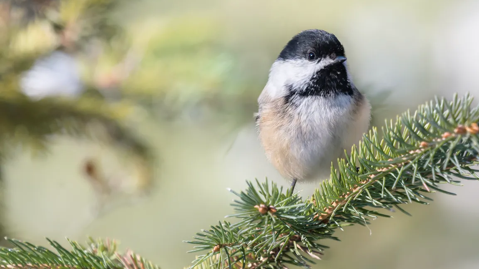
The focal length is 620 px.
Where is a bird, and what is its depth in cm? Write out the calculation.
Location: (310, 108)
Endpoints: (290, 194), (319, 30)
Apparent size = sqrt((319 - 290)**2 + (194 - 30)**2) = 167 px
True size ~ 7.4 cm
Distance from the camera = focal length * true size / apparent size = 620 * 7.4 / 167 = 27.5 cm
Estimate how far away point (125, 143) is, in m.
0.301
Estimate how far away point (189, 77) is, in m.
0.300
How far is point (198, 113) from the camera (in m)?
0.315
